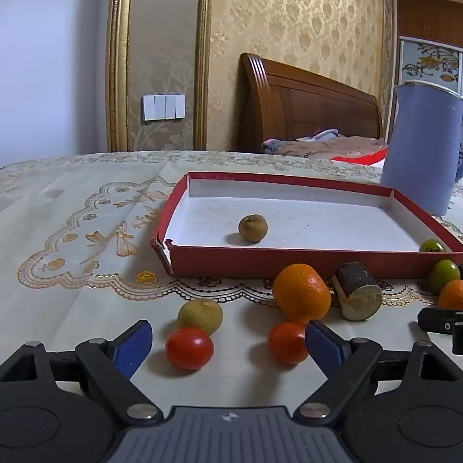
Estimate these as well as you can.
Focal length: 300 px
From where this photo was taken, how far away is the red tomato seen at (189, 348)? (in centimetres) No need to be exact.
16 cm
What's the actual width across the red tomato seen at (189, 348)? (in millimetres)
27 mm
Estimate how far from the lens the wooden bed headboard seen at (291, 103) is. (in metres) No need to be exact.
1.33 m
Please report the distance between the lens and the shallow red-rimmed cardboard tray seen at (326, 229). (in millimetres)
335 mm
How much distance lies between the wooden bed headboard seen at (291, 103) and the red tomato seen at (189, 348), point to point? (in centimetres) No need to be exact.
147 cm
